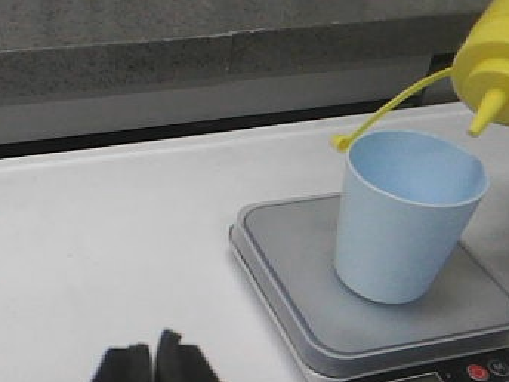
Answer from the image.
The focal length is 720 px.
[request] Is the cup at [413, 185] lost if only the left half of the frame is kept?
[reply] yes
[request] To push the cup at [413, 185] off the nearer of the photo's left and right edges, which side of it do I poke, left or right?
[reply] left
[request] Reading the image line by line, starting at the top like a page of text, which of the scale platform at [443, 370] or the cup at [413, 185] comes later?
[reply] the scale platform
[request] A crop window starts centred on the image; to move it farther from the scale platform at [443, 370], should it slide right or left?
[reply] left
